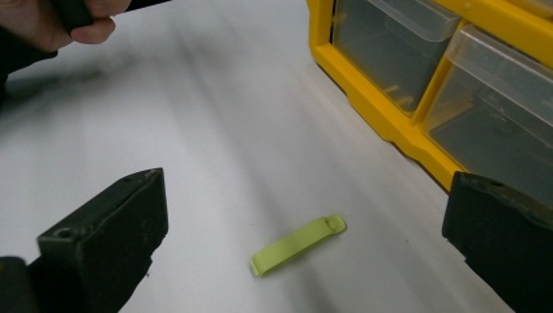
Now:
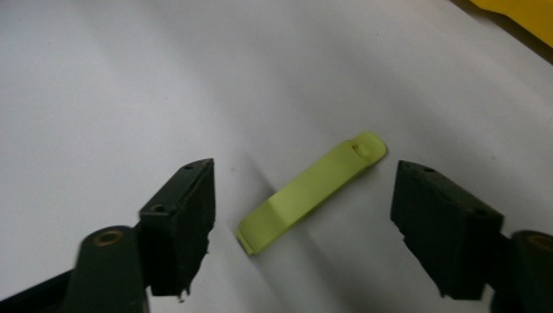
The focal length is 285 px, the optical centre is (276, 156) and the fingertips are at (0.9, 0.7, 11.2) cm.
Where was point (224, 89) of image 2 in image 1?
[256, 175]
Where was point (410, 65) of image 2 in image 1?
[366, 180]
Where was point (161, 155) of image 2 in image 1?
[209, 209]
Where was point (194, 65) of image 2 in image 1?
[239, 157]
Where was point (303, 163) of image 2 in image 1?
[295, 227]
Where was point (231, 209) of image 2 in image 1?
[248, 248]
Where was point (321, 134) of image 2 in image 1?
[308, 212]
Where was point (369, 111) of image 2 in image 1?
[339, 202]
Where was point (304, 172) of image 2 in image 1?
[295, 231]
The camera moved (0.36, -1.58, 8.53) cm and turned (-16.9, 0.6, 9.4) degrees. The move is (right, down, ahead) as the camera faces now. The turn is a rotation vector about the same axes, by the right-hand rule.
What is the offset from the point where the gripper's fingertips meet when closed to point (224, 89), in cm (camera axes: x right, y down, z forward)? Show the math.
In image 1: (256, 175)
Lens distortion: small
Corrected for the turn = (256, 175) rotated by (16.9, -0.6, -9.4) degrees = (249, 94)
Shift in x = 249 - 224 = 25 px
Pixels from centre = 249 - 276 = -27 px
Depth = (focal length * move right - pixels from centre * move ahead) / shift = (285 * 0.36 - (-27) * 8.53) / 25 = (102.6 - (-230.31)) / 25 = 332.91 / 25 = 13.3 cm
Right of the camera = (x - centre x) * depth / focal length = (224 - 276) * 13.3 / 285 = -2.4 cm
Down from the camera = (y - centre y) * depth / focal length = (89 - 156) * 13.3 / 285 = -3.1 cm
From the fingertips = (right, down, depth) - fingertips = (-2.4, -3.1, 13.3) - (0.9, 0.7, 11.2) = (-3.3, -3.8, 2.1) cm
Between the fingers? no
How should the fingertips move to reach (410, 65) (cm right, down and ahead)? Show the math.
In image 1: (366, 180)
Lens distortion: small
Corrected for the turn = (366, 180) rotated by (16.9, -0.6, -9.4) degrees = (361, 80)
Shift in x = 361 - 410 = -49 px
Pixels from centre = 361 - 276 = 85 px
Depth = (focal length * move right - pixels from centre * move ahead) / shift = (285 * 0.36 - 85 * 8.53) / (-49) = (102.6 - 725.05) / (-49) = -622.45 / (-49) = 12.7 cm
Right of the camera = (x - centre x) * depth / focal length = (410 - 276) * 12.7 / 285 = 6.0 cm
Down from the camera = (y - centre y) * depth / focal length = (65 - 156) * 12.7 / 285 = -4.1 cm
From the fingertips = (right, down, depth) - fingertips = (6.0, -4.1, 12.7) - (0.9, 0.7, 11.2) = (5.1, -4.8, 1.5) cm
Between the fingers? no
